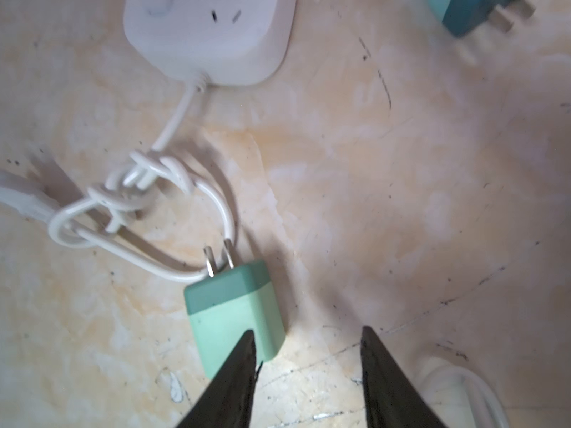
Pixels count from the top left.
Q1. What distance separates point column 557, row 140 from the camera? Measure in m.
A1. about 0.112m

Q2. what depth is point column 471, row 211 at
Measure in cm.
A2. about 12.0cm

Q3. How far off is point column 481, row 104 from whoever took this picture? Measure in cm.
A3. about 12.3cm

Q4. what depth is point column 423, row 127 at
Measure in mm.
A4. about 130mm

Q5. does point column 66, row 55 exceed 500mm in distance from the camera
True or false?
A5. false

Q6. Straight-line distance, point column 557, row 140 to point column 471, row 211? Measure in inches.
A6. about 2.2in

